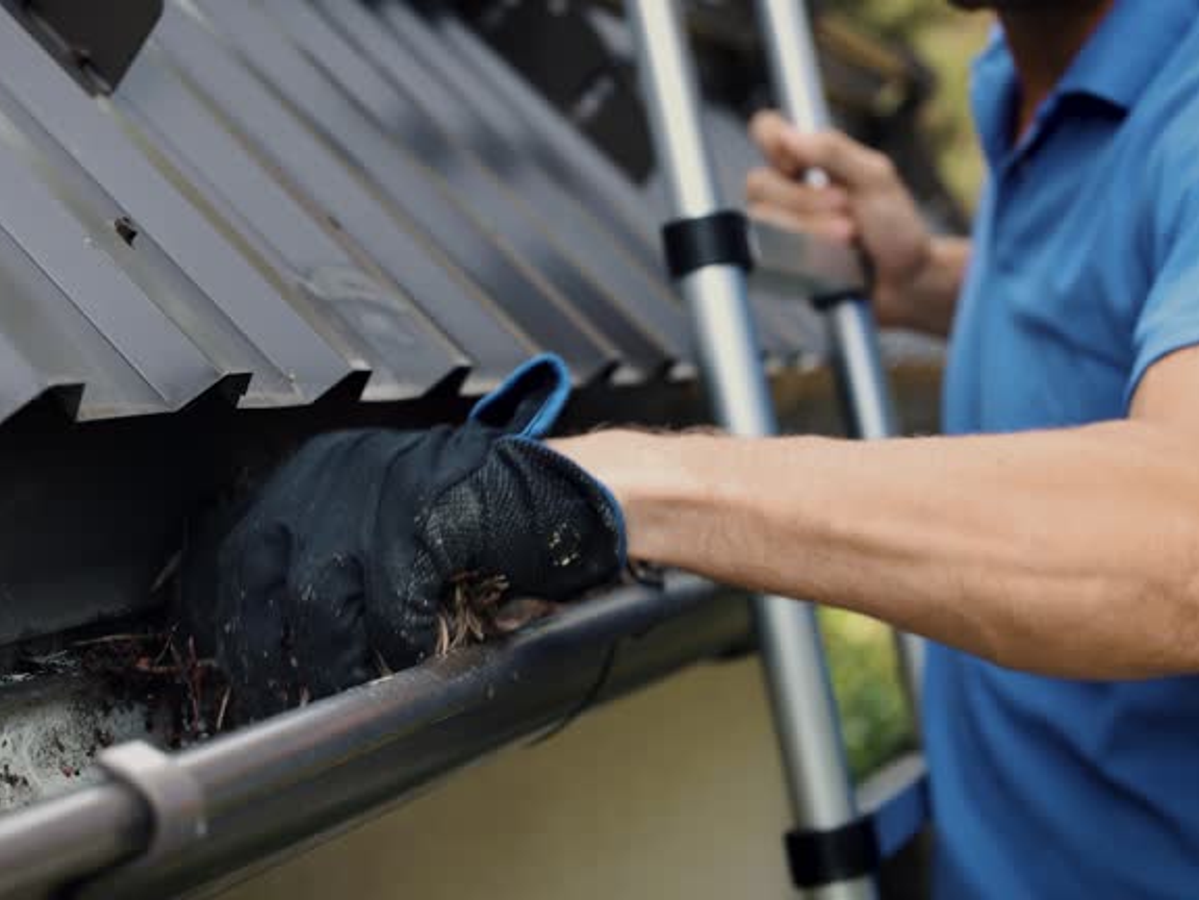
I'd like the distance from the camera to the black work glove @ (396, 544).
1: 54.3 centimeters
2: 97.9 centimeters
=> 2
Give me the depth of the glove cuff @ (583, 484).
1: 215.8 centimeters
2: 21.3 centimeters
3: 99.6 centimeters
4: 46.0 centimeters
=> 3
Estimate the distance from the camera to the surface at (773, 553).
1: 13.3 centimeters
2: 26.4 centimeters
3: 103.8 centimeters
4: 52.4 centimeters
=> 3
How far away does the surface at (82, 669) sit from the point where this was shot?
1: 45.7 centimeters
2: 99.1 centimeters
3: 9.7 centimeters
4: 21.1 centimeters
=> 2
